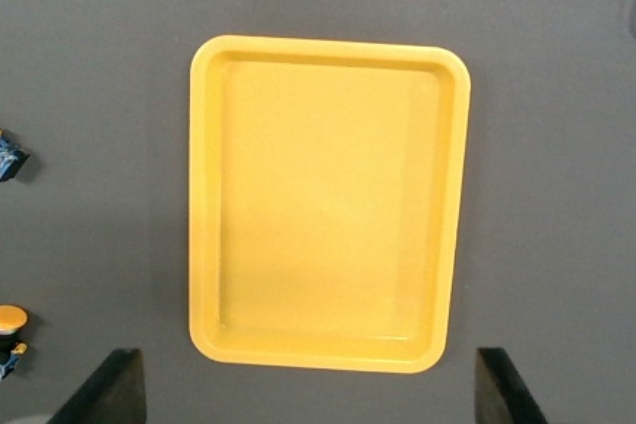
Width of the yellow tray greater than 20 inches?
No.

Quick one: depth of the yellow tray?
Approx. 22.9 inches.

